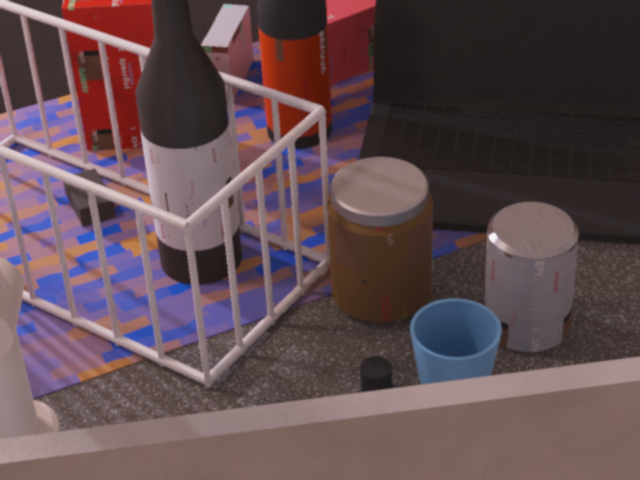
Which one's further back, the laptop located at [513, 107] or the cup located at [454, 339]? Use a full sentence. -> Seen from the camera, of the laptop located at [513, 107] and the cup located at [454, 339] the further one is the laptop.
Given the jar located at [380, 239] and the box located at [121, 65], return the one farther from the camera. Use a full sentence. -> Between the jar located at [380, 239] and the box located at [121, 65], the one lying at greater depth is the box.
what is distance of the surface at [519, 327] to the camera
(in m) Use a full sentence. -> The depth of the surface at [519, 327] is 1.17 m.
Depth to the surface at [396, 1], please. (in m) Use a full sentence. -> The image puts the surface at [396, 1] at a depth of 1.44 m.
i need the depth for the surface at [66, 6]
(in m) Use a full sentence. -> The camera's distance to the surface at [66, 6] comes out to 1.35 m.
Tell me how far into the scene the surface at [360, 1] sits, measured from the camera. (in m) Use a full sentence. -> The surface at [360, 1] lies at roughly 1.51 m from the camera.
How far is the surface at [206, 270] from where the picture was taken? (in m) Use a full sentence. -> As far as I can tell, the surface at [206, 270] is 1.27 m from the camera.
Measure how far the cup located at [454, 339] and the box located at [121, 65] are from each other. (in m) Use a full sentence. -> The cup located at [454, 339] and the box located at [121, 65] sit about 0.46 m from each other.
